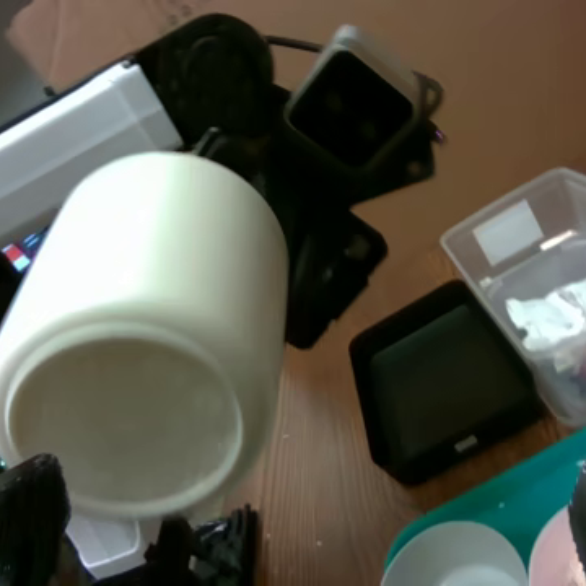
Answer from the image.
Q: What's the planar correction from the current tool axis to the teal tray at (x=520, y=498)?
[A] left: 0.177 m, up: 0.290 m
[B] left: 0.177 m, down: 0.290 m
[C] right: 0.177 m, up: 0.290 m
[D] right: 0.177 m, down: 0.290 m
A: D
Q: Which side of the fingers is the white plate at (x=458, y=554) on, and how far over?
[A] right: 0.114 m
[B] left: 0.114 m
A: A
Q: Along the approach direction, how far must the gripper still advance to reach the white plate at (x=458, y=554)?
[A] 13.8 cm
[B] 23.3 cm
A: B
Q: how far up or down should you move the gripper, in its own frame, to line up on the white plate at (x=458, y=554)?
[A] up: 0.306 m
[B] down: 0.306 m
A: B
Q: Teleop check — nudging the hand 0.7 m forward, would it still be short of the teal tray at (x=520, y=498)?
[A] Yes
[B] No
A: B
